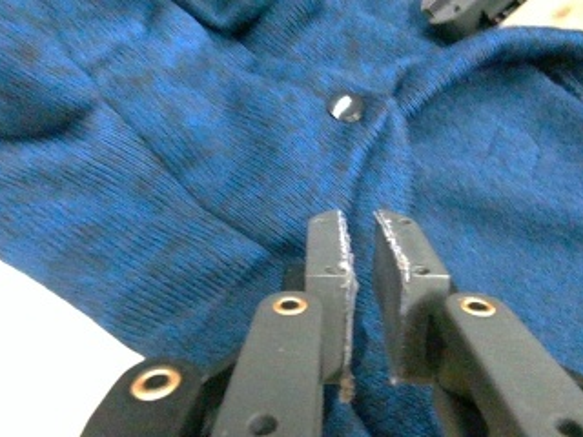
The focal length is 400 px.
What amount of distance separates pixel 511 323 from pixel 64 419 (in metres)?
0.112

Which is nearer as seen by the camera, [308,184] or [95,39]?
[308,184]

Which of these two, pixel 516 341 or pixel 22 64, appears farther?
pixel 22 64

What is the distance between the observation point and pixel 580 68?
161mm

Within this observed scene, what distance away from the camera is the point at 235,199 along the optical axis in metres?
0.127

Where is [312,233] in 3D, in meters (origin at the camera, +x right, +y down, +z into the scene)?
(0.005, 0.004, 0.091)

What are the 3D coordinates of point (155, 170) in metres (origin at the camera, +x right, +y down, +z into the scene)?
(-0.041, -0.015, 0.123)

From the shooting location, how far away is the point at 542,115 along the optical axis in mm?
155

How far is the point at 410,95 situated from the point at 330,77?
0.100 feet

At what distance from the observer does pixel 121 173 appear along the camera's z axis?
0.114 metres

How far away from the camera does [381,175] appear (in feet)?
0.381

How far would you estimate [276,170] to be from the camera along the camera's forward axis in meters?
0.126

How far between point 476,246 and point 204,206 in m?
0.087

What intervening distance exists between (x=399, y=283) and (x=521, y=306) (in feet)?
0.197

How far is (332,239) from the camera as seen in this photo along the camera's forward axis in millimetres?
88

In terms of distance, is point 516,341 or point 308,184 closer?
point 516,341

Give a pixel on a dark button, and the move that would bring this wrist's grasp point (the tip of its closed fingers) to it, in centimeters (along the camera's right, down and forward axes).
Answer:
(345, 108), offset (0.0, -4.6, 2.6)

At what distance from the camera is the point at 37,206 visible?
124mm
